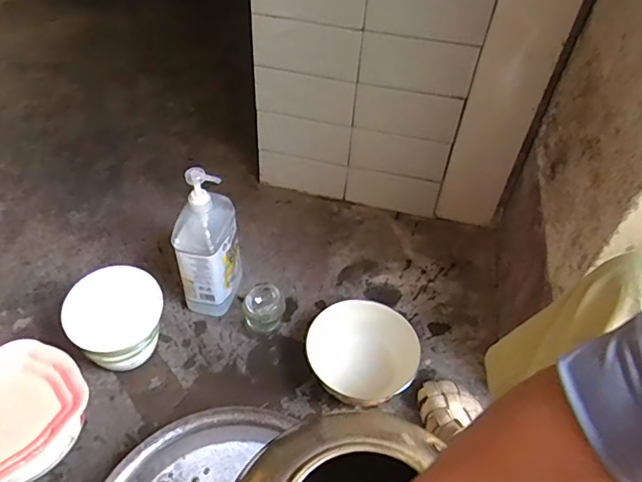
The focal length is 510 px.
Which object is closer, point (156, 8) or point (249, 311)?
point (249, 311)

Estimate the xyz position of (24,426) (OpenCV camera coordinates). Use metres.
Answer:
(-0.405, 0.253, 0.696)

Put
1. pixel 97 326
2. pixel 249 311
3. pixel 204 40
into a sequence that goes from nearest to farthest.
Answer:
1. pixel 97 326
2. pixel 249 311
3. pixel 204 40

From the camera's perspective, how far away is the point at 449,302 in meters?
0.97

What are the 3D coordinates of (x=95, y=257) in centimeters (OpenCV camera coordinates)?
(-44.8, 3.3, 101.1)

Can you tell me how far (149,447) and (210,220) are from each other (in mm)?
354

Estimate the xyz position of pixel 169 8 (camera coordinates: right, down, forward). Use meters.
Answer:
(-0.525, -0.805, 1.766)

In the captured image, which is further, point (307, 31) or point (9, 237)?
point (9, 237)

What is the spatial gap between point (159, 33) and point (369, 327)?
4.228 ft

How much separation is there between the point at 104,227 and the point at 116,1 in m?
1.17

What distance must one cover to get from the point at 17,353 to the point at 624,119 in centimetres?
87.4

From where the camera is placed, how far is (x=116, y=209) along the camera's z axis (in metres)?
1.11

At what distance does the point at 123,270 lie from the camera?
80.6 centimetres

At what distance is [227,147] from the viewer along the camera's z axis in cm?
124.1

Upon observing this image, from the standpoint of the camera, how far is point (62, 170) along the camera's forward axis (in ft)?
3.95

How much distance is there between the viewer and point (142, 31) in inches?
65.60

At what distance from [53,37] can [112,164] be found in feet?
2.56

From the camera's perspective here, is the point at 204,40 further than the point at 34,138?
Yes

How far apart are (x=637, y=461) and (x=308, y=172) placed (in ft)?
3.09

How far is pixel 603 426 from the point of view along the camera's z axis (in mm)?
234

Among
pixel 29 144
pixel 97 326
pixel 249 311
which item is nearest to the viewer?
pixel 97 326

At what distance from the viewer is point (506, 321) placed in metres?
0.87

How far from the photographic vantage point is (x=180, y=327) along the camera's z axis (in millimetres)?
908
